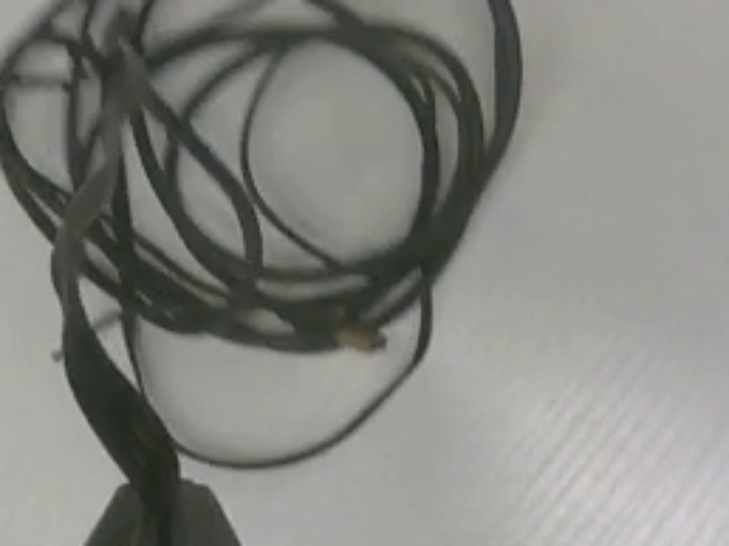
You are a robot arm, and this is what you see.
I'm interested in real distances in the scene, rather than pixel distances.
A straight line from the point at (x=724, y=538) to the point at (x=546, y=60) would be 17.4 cm long.
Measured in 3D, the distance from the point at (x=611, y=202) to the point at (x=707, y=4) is 7.2 cm.
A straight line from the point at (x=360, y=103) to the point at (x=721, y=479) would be 18.0 cm long.
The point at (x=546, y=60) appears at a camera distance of 40.8 cm.
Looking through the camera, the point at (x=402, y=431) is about 40.0 cm away.
